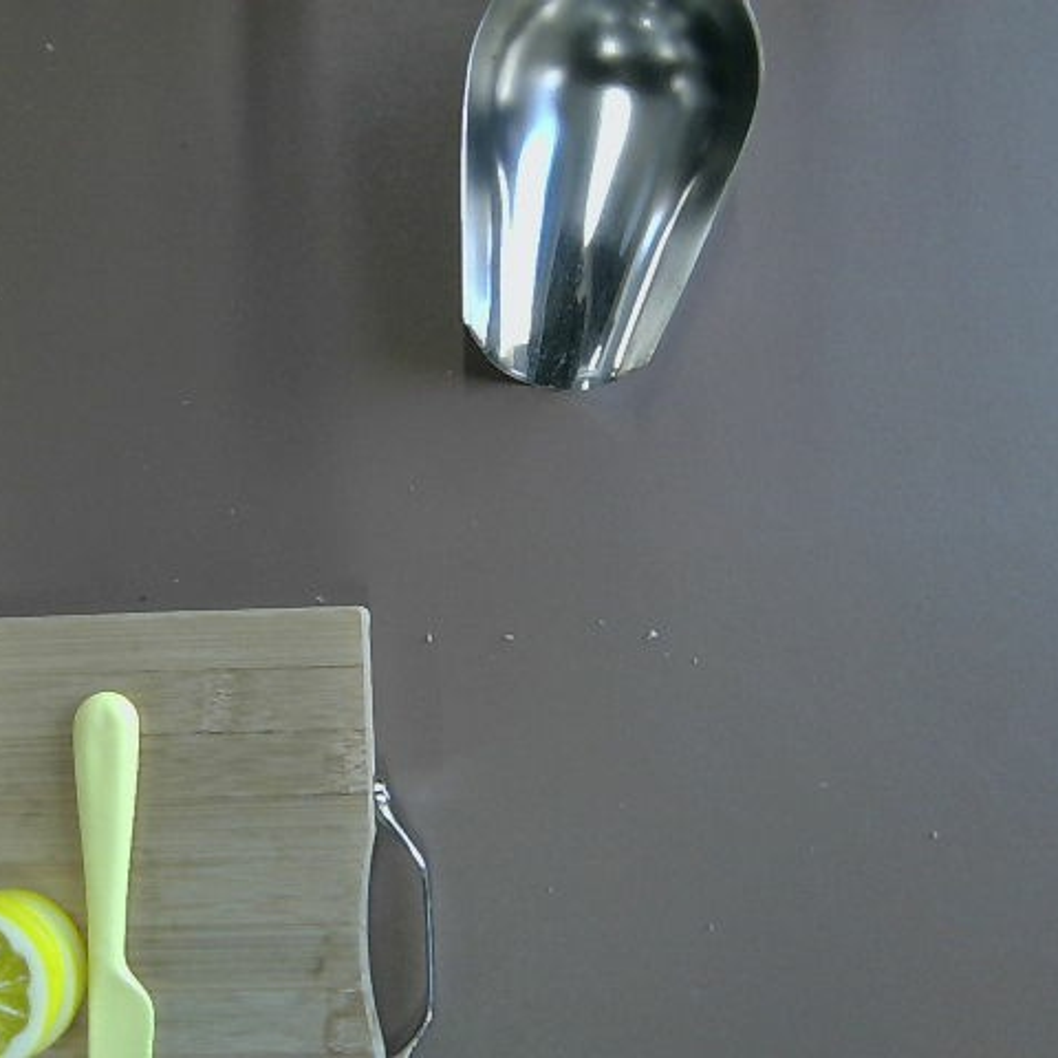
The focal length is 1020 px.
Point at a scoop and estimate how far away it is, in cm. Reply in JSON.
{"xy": [607, 109], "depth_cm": 35.2}
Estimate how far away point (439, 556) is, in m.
0.373
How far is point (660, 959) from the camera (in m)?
0.365
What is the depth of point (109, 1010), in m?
0.348
